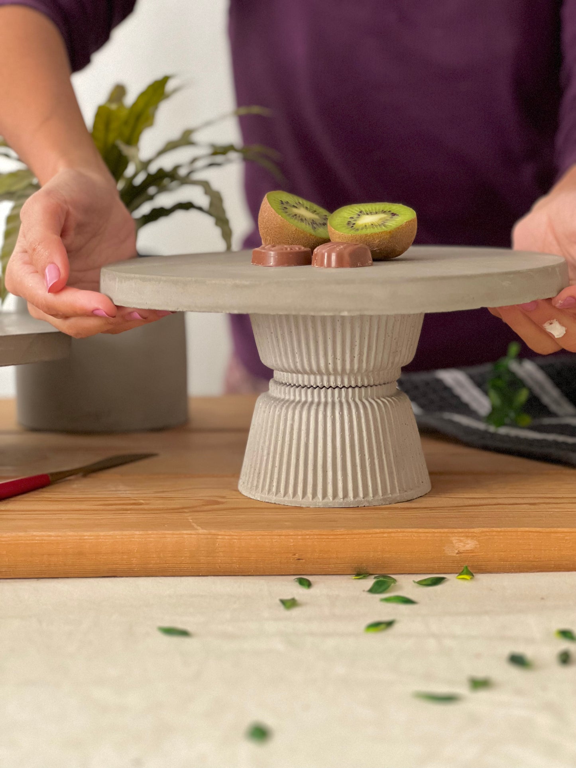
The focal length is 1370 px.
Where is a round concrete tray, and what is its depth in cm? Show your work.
Pixel: (335, 354)
Endpoints: (105, 293), (566, 285)
Apparent size = √((566 - 105)² + (293 - 285)²) = 461 px
Actual size ≈ 28.3 cm
Distance from the camera = focal length · actual size / apparent size = 1370 · 28.3 / 461 = 84.1 cm
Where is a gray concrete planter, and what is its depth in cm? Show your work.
Pixel: (110, 383)
Endpoints: (18, 406), (185, 363)
Apparent size = √((185 - 18)² + (406 - 363)²) = 172 px
Actual size ≈ 13.3 cm
Distance from the camera = focal length · actual size / apparent size = 1370 · 13.3 / 172 = 105.9 cm
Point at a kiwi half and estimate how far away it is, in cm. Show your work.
Pixel: (376, 227)
Endpoints: (328, 222), (415, 232)
Apparent size = √((415 - 328)² + (232 - 222)²) = 88 px
Actual size ≈ 5.5 cm
Distance from the camera = focal length · actual size / apparent size = 1370 · 5.5 / 88 = 85.6 cm
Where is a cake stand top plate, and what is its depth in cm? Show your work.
Pixel: (339, 288)
Endpoints: (101, 288), (565, 280)
Apparent size = √((565 - 101)² + (288 - 280)²) = 464 px
Actual size ≈ 26.4 cm
Distance from the camera = focal length · actual size / apparent size = 1370 · 26.4 / 464 = 77.9 cm
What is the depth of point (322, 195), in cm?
127.6
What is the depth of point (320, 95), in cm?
121.0
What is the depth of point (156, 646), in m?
0.71
